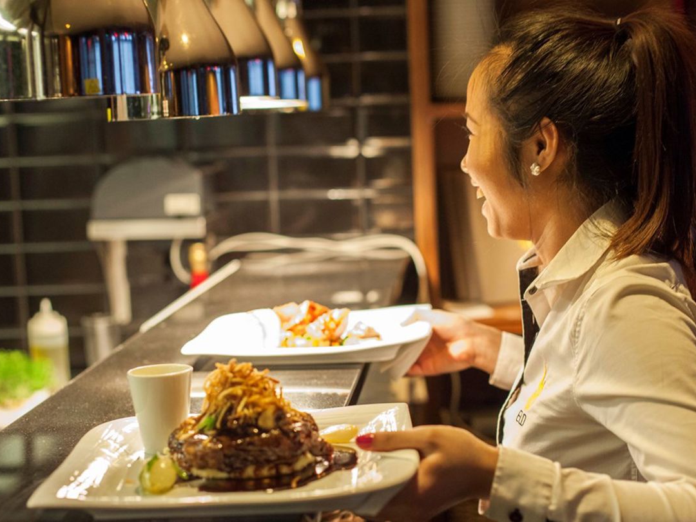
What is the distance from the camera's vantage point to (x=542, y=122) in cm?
131

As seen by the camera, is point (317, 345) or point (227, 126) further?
point (227, 126)

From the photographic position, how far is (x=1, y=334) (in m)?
3.78

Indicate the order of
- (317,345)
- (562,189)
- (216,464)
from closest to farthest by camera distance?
(216,464) → (562,189) → (317,345)

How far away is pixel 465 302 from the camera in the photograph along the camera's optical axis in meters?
3.50

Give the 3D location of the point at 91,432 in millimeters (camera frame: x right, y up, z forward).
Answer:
(-304, -203, 1177)

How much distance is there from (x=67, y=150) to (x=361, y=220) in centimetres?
113

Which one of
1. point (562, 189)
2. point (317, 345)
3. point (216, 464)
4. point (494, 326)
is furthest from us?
point (494, 326)

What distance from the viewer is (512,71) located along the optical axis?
4.40 ft

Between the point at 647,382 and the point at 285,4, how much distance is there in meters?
1.99

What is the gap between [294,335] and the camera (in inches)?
70.7

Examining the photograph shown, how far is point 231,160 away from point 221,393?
2.62 meters

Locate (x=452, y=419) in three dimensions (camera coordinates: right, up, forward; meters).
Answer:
(0.35, -0.53, 3.28)

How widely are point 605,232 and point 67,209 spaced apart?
2.80m

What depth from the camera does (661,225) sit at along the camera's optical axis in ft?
4.08

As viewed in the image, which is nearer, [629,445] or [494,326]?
[629,445]

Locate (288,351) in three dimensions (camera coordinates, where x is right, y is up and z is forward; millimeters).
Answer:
(-100, -152, 1657)

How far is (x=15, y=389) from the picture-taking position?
2.47 meters

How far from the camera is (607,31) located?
4.35 ft

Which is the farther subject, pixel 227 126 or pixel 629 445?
pixel 227 126

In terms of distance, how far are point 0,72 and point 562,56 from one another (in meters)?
0.71

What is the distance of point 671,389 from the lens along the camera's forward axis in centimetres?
104

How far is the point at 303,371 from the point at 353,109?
2.02 meters
